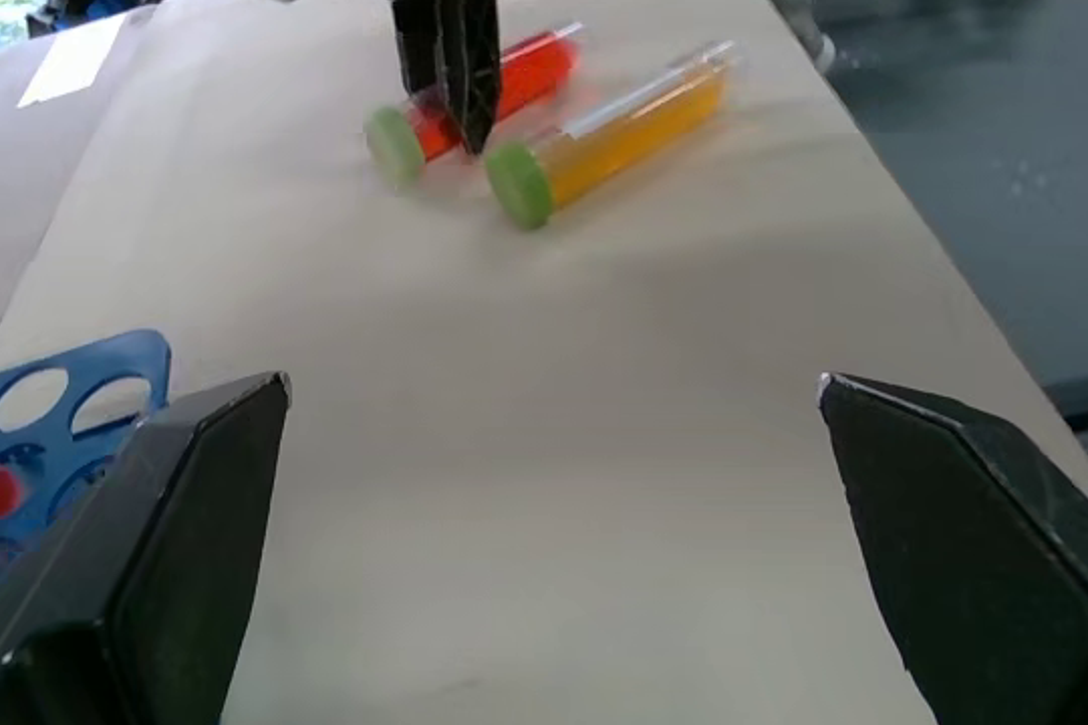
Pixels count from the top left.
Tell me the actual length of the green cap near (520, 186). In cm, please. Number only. 3.6
